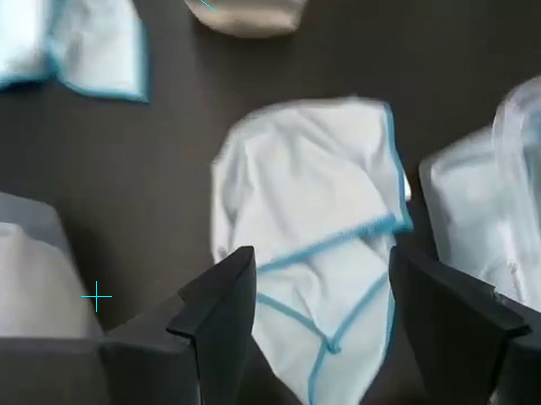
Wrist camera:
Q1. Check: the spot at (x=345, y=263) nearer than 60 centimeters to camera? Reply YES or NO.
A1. YES

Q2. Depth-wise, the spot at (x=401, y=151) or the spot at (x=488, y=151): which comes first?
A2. spot at (x=488, y=151)

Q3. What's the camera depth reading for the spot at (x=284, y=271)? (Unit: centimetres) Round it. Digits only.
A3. 31

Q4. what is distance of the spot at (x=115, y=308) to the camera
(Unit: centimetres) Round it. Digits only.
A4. 32

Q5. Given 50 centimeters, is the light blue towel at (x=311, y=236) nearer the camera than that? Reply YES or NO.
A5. YES

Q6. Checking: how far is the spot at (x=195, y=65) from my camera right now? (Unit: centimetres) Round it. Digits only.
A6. 33

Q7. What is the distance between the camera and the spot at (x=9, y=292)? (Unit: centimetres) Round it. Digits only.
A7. 22

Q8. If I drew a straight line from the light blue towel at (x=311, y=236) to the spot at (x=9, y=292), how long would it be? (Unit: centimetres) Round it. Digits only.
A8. 21

